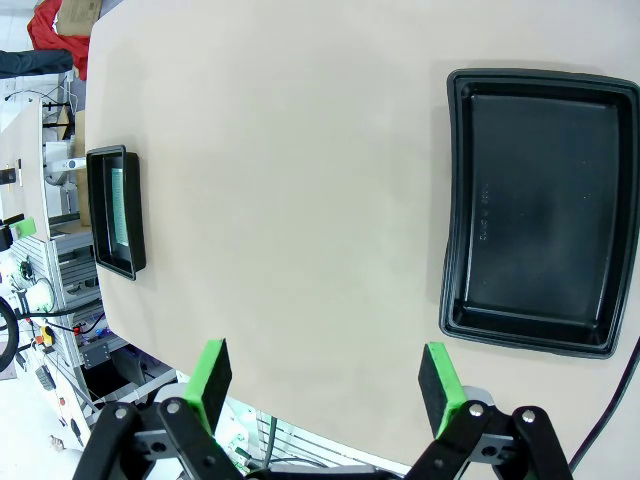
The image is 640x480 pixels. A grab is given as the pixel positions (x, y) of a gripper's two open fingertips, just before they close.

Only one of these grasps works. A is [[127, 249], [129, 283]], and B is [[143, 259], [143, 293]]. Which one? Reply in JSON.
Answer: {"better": "A", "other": "finger_hits_object"}

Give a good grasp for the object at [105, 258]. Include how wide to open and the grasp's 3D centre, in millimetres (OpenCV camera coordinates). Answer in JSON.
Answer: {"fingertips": [[110, 141], [110, 162]], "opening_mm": 32, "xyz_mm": [-322, -147, 470]}

